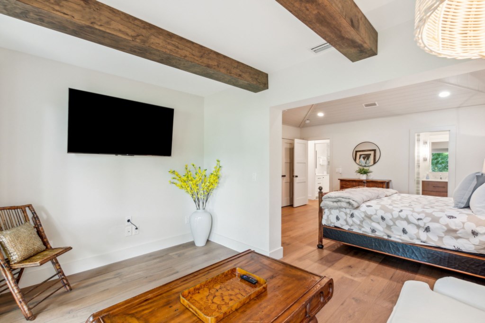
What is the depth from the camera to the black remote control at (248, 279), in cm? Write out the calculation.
Edges: (240, 275), (257, 283)
True size across the view: about 12.3 cm
Size in the image = sqrt((257 - 240)^2 + (283 - 275)^2) = 19 px
Focal length: about 230 px
Distance = focal length * true size / size in the image = 230 * 12.3 / 19 = 148.9 cm
